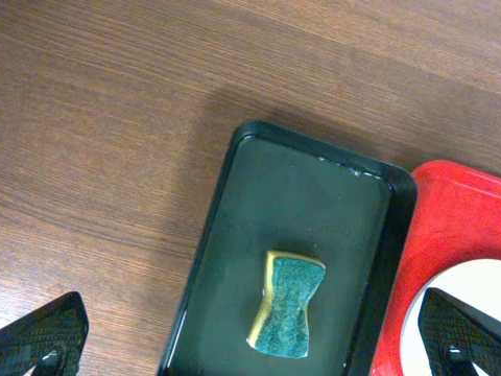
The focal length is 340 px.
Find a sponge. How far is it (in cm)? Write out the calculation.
Position in the image: (279, 338)
Endpoints: (275, 355), (296, 255)
Size in the image = √((296 − 275)² + (355 − 255)²) = 102 px
Real size ≈ 9.3 cm
Distance from the camera = focal length × real size / size in the image = 340 × 9.3 / 102 = 31.0 cm
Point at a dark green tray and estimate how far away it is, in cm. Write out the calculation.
Position in the image: (311, 200)
Endpoints: (199, 245), (386, 304)
Size in the image = √((386 − 199)² + (304 − 245)²) = 196 px
Real size ≈ 18.9 cm
Distance from the camera = focal length × real size / size in the image = 340 × 18.9 / 196 = 32.8 cm
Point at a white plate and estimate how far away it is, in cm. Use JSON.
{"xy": [490, 283], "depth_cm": 36.9}
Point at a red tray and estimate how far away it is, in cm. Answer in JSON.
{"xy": [485, 218], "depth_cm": 37.5}
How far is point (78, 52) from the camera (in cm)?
33.8
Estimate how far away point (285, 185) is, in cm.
34.9
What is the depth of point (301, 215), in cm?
34.9
